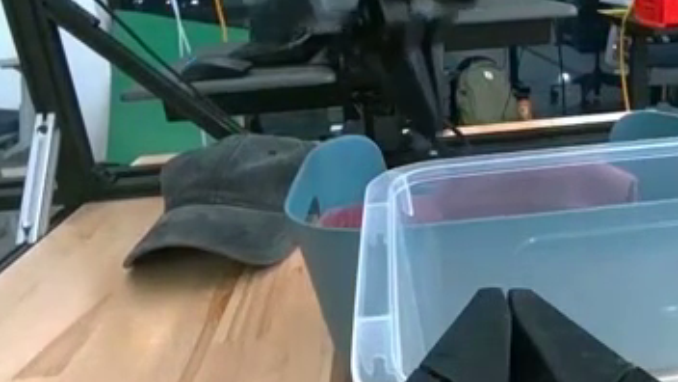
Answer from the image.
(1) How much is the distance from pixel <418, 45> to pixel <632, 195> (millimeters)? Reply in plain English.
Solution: Just about 159 millimetres.
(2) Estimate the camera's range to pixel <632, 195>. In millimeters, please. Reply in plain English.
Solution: 292 millimetres, roughly.
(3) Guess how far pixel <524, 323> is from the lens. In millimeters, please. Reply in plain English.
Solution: Roughly 85 millimetres from the viewpoint.
